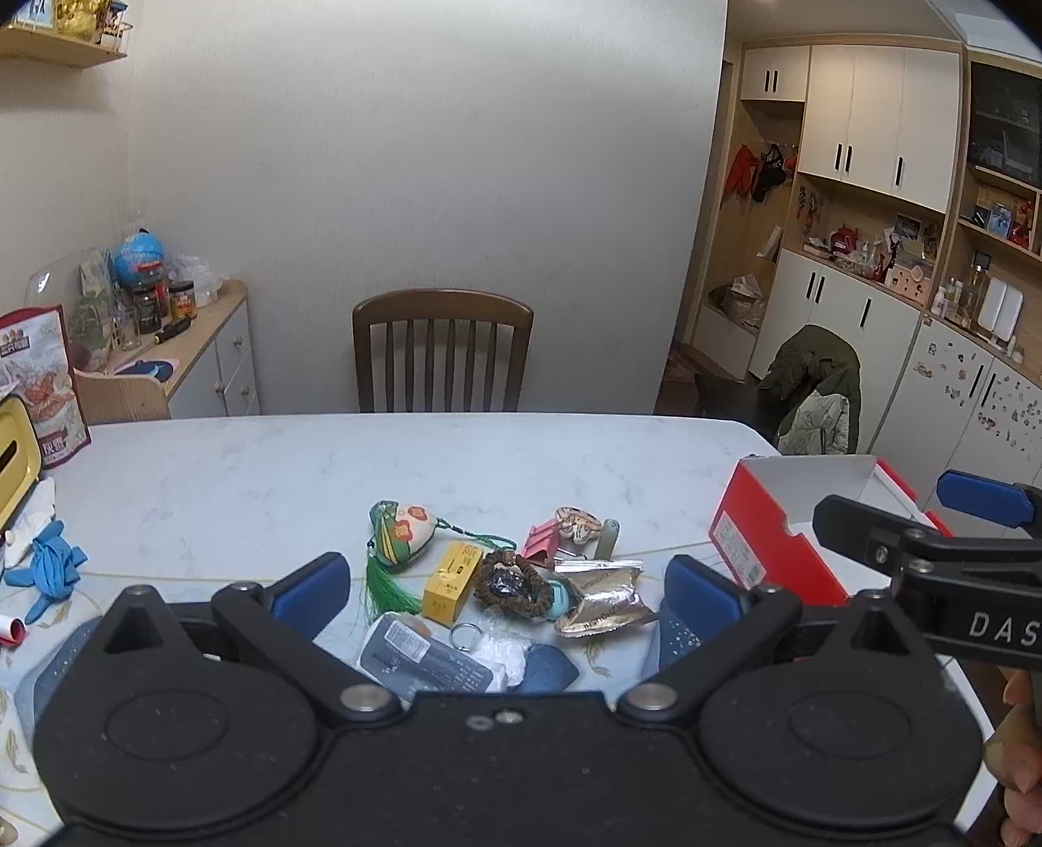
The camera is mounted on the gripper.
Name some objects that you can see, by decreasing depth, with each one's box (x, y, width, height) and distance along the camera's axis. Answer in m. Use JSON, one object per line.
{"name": "green jacket", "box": [759, 324, 102, 129], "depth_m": 1.467}
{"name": "wooden chair", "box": [352, 289, 181, 124], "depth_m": 1.150}
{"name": "glass jar", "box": [169, 281, 28, 40], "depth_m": 0.853}
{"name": "glass jar", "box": [138, 262, 31, 57], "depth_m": 0.848}
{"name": "glass jar", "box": [131, 283, 31, 52], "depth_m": 0.797}
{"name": "glass jar", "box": [115, 299, 26, 53], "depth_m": 0.764}
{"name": "red and white box", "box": [710, 455, 238, 150], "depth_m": 0.447}
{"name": "gold foil packet", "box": [555, 560, 101, 78], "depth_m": 0.403}
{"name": "brown hair scrunchie", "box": [474, 551, 79, 69], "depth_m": 0.398}
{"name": "yellow small box", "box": [421, 541, 64, 85], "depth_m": 0.395}
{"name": "gray plastic package", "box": [357, 612, 148, 91], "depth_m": 0.317}

